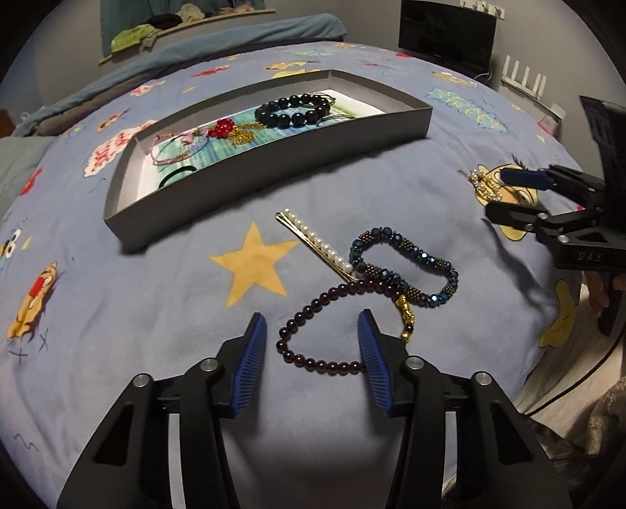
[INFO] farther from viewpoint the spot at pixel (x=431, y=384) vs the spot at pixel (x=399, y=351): the spot at pixel (x=399, y=351)
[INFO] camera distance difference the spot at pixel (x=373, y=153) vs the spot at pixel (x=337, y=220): 3.5 centimeters
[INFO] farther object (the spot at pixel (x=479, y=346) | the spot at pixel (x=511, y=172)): the spot at pixel (x=511, y=172)
